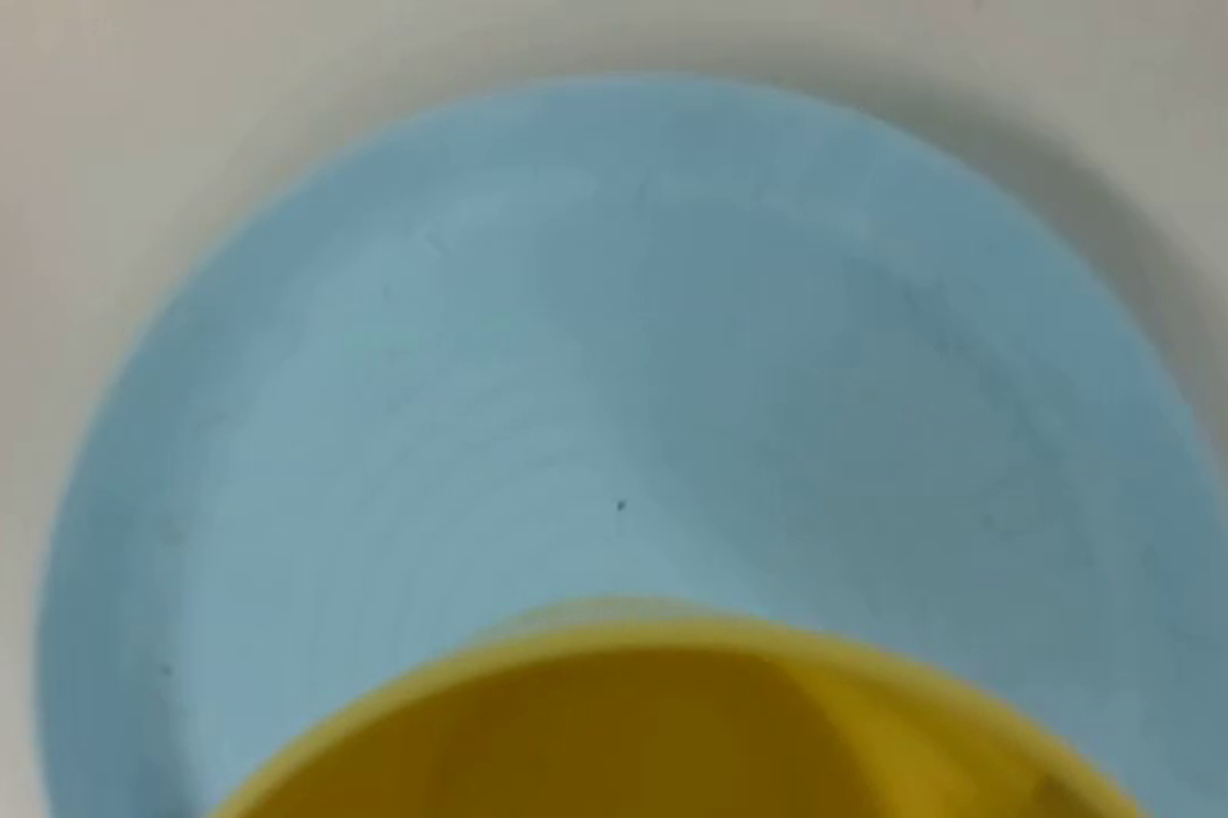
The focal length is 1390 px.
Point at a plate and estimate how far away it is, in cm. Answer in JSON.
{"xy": [684, 338], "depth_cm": 22.6}
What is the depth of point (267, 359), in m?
0.236
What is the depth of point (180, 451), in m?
0.238
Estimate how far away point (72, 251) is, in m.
0.249
